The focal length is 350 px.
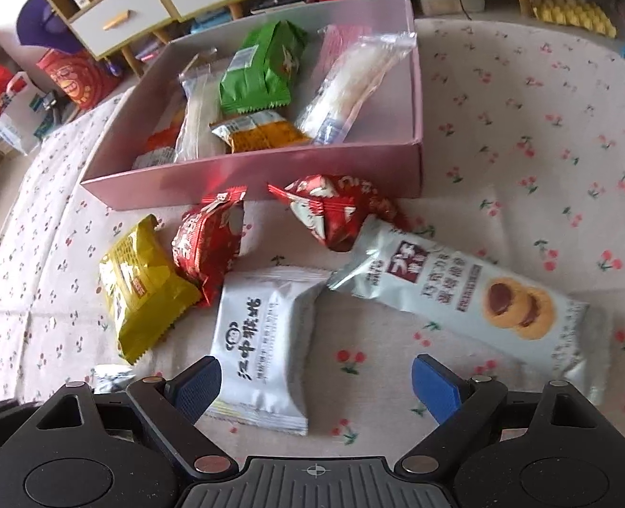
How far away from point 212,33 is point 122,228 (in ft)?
0.701

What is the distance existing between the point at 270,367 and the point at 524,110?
23.7 centimetres

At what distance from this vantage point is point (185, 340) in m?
0.196

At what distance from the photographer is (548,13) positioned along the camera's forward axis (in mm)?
673

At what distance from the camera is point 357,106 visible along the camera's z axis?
7.98 inches

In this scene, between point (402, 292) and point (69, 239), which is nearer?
point (402, 292)

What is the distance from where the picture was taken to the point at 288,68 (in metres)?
0.245

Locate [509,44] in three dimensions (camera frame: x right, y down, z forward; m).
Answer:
(0.175, -0.192, 0.242)

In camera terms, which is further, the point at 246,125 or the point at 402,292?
the point at 246,125

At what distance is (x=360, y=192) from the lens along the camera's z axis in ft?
0.577

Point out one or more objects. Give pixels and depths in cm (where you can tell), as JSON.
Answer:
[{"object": "long grey biscuit pack", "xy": [468, 294], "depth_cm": 13.9}, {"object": "pink box", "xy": [268, 175]}, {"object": "white packet", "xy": [265, 342], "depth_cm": 16.7}]

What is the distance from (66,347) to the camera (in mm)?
226

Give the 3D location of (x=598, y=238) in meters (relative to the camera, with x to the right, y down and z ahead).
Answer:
(0.162, -0.012, 0.153)

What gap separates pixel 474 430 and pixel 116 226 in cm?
28.9

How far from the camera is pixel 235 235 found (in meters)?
0.202

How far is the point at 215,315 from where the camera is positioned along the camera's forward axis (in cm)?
19.8

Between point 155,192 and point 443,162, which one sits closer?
point 443,162

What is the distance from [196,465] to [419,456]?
0.136 ft
